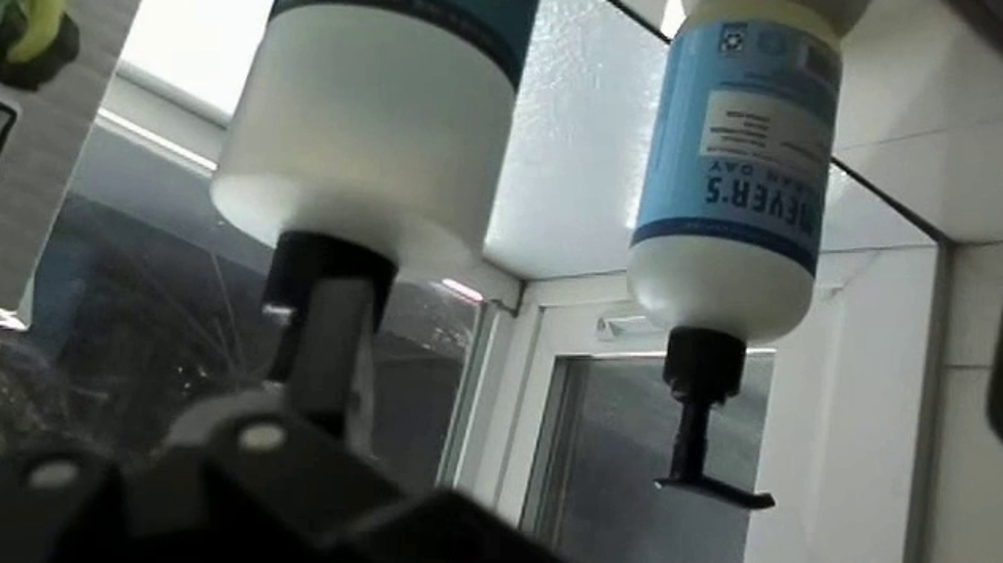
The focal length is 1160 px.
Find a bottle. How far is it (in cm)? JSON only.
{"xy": [726, 239], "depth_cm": 39.3}
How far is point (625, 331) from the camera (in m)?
0.75
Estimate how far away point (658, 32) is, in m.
0.48
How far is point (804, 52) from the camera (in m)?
0.42
